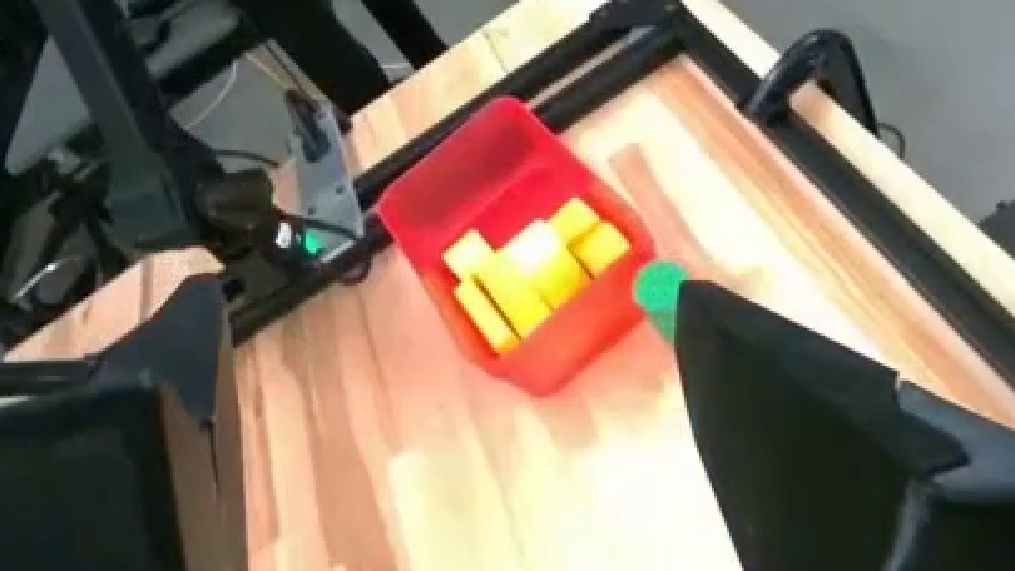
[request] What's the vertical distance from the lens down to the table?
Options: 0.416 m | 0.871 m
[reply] 0.416 m
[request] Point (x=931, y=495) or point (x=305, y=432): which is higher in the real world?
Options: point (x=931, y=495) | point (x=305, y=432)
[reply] point (x=931, y=495)
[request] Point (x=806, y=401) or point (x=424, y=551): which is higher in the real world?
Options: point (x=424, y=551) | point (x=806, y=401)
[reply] point (x=806, y=401)
